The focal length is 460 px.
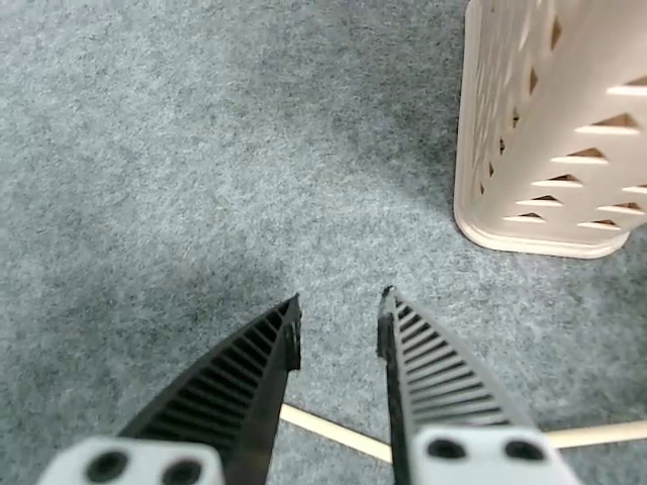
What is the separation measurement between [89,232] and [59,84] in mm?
92

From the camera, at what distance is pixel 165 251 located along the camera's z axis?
0.690 feet

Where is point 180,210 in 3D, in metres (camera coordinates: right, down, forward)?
(-0.067, -0.014, 0.216)

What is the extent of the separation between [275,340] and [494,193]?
9.1 centimetres

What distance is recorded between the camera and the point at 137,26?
10.05 inches

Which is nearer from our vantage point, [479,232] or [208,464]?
[208,464]

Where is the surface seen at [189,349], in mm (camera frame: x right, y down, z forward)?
(-57, 46, 194)

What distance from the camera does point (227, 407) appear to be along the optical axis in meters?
0.09

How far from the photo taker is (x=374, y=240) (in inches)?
7.86

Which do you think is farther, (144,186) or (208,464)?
(144,186)

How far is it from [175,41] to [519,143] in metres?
0.20

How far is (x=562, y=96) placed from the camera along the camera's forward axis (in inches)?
4.09

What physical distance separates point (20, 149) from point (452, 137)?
0.716 ft

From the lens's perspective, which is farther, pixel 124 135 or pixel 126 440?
pixel 124 135

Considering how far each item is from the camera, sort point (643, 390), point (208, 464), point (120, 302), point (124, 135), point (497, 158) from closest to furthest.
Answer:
point (208, 464), point (497, 158), point (643, 390), point (120, 302), point (124, 135)

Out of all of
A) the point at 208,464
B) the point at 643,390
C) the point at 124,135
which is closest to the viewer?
the point at 208,464

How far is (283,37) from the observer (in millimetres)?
242

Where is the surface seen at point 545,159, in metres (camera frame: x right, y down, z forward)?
(0.061, -0.023, 0.126)

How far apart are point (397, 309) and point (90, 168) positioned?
0.599 feet

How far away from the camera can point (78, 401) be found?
19.3cm

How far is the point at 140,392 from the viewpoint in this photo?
0.19m

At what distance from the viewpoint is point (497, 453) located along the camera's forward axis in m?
0.07
